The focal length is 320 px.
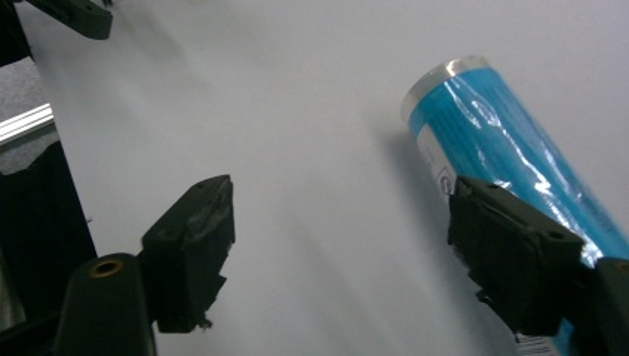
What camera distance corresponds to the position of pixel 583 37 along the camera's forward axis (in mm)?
282

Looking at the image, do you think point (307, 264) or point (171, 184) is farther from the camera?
point (171, 184)

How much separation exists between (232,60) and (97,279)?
0.248 metres

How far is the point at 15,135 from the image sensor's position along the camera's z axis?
1081 mm

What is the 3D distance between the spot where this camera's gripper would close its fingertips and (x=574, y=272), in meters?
0.066

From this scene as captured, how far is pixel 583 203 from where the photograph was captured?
0.153m

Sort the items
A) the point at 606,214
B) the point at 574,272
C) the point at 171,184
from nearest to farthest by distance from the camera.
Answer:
the point at 574,272 → the point at 606,214 → the point at 171,184

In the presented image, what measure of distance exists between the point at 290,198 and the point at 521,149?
134 millimetres

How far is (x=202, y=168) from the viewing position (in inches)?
8.85

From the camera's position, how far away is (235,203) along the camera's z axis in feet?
0.693

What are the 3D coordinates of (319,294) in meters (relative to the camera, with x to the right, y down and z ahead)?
(0.003, 0.066, 0.183)

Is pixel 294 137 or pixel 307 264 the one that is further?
pixel 294 137

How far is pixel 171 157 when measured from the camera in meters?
0.230

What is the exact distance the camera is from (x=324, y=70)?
26.9cm

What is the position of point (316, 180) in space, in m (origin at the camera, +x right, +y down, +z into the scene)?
(0.002, 0.002, 0.218)

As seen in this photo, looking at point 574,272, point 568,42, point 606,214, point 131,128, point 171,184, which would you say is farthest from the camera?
point 568,42

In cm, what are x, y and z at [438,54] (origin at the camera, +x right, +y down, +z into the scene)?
(10.7, -10.6, 27.6)

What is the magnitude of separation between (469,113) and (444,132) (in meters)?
0.016

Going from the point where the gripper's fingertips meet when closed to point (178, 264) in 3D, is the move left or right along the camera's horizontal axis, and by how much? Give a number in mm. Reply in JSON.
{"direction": "left", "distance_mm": 37}

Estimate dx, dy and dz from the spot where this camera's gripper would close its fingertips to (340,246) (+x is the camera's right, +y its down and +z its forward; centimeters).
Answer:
(0.7, 3.6, 8.4)

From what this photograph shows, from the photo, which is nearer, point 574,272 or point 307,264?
point 574,272

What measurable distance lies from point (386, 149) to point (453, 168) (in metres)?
0.061

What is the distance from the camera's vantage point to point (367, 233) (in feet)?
0.655

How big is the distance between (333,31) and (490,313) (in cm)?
25.1

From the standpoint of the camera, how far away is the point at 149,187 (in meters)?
0.219

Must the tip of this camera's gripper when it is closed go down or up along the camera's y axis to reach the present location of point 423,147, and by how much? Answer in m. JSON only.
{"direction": "up", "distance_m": 0.025}

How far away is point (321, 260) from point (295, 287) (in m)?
0.021
